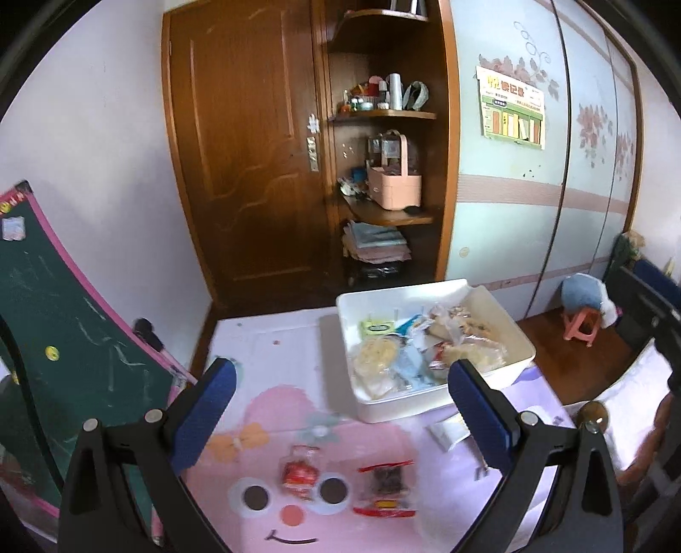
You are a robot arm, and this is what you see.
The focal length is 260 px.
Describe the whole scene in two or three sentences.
A two-jawed gripper reaches over a table with a pink and lilac cartoon-face cover, where a few small packets lie near a white bin full of packaged items. Behind the table are a brown wooden door, corner shelves holding assorted household things, and pale sliding wardrobe doors with a floral pattern. A green chalkboard stands on the left, and a small red stool is on the floor at the right.
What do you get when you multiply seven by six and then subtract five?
Thirty-seven
Estimate how far from the lens the spot @ <377, 357> is. Report lengths in cm. Round it. Just the number.
41
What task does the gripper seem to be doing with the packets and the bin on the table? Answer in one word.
Sorting
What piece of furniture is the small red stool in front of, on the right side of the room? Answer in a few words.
The pale sliding-door wardrobe
